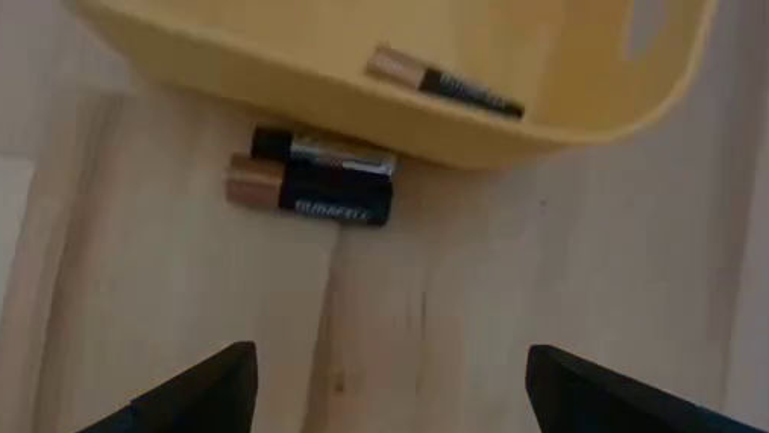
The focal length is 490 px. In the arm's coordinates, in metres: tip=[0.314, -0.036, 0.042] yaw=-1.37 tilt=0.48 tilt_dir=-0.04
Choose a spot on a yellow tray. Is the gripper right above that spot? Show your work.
Yellow tray: at (273, 53)
Spot straight below the gripper: (363, 356)
Offset right in the image ≈ -0.026 m
Offset up in the image ≈ 0.060 m
Image right, in the arm's axes = (cos(yaw), sin(yaw)) = (cos(-1.37), sin(-1.37)) = (0.199, -0.980)
Image up, in the arm's axes = (-sin(yaw), cos(yaw)) = (0.980, 0.199)
Move = offset right * image right + offset up * image up = -0.026 * (0.199, -0.980) + 0.060 * (0.980, 0.199) = (0.054, 0.037) m
New position = tip + move = (0.314, -0.036) + (0.054, 0.037) = (0.368, 0.001) m
Length of the move = sqrt(0.054^2 + 0.037^2) = 0.065 m
Lined up (within 0.02 m)? 0.065 >= 0.02, so no
